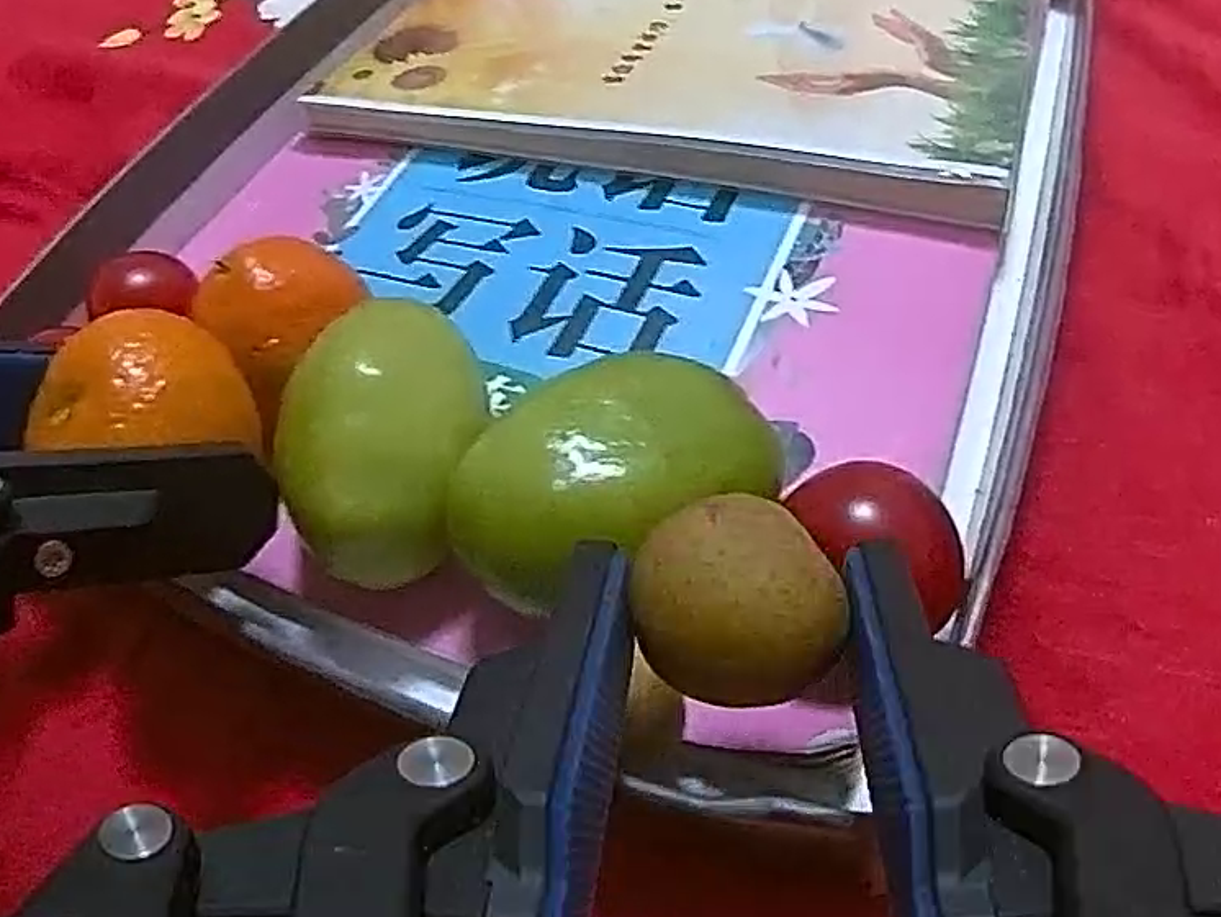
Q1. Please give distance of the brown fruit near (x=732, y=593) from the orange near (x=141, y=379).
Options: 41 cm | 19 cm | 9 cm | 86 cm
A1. 9 cm

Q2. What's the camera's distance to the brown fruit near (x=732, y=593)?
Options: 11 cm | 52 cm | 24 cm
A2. 11 cm

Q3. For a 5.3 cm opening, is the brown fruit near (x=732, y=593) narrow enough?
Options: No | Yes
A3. Yes

